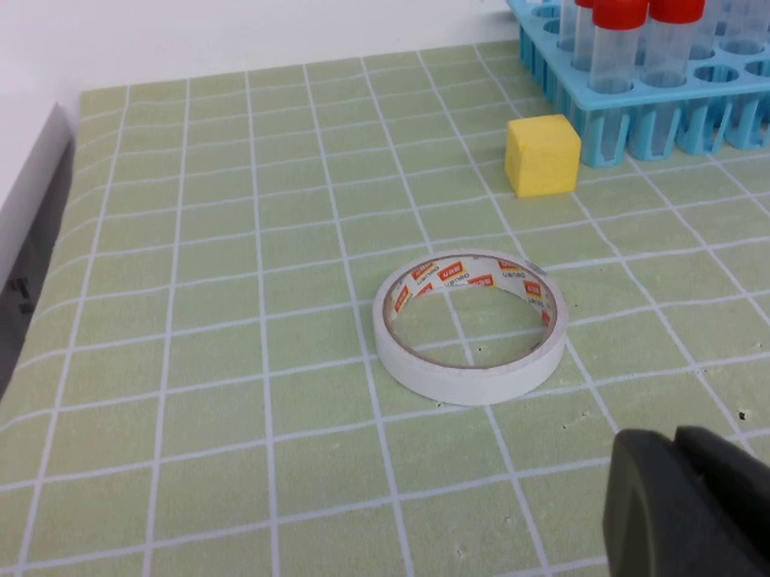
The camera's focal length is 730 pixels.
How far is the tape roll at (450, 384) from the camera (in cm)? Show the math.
True size ≈ 9.1 cm
Edges: (374, 327), (566, 327)
Size in the image = 566 - 374 = 192 px
Distance from the camera = focal length · true size / size in the image = 730 · 9.1 / 192 = 34.6 cm
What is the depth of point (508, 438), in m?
0.320
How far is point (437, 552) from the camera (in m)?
0.281
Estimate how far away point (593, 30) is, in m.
0.456
